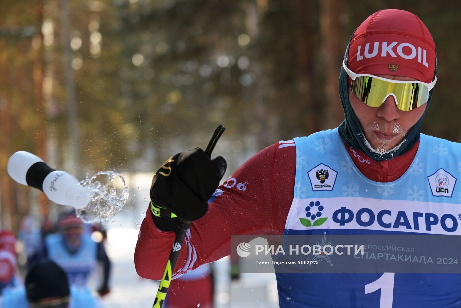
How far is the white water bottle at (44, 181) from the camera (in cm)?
440.6
